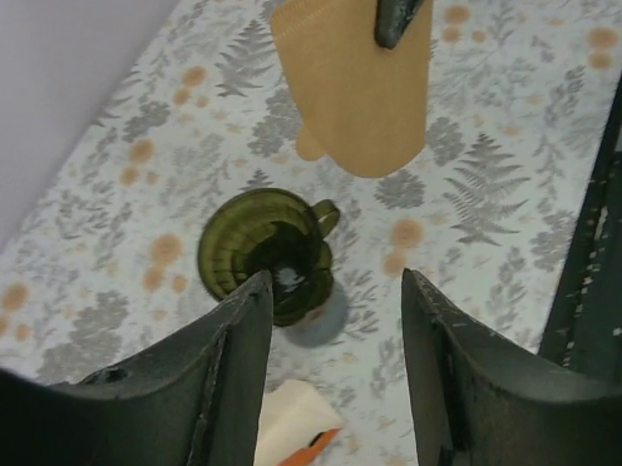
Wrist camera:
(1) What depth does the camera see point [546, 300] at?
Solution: Its depth is about 20.6 in.
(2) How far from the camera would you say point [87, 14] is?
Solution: It's 28.6 in away.
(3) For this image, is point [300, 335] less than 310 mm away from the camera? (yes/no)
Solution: no
